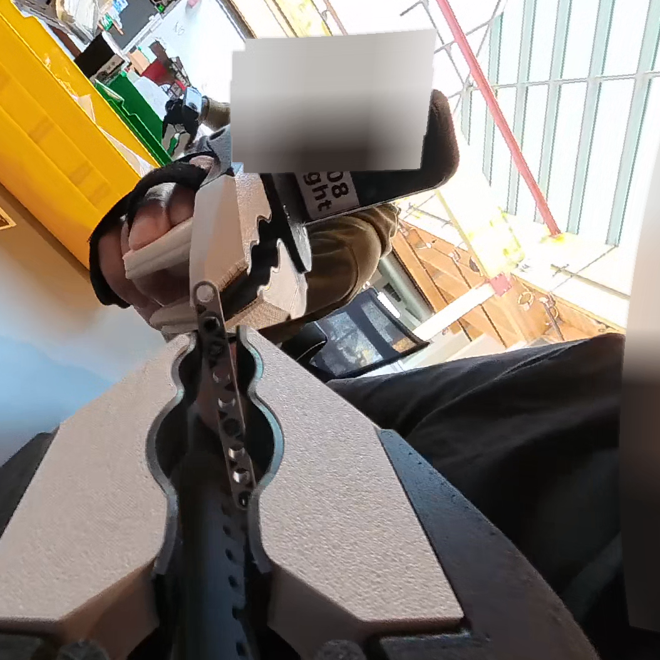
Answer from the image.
| which farther the long grey perforated beam at [223, 397] vs the point at [28, 535] | The long grey perforated beam at [223, 397] |
| the point at [378, 413] / the long grey perforated beam at [223, 397] distance | 0.32 m |
| the point at [115, 376] z distance from camera | 0.38 m |
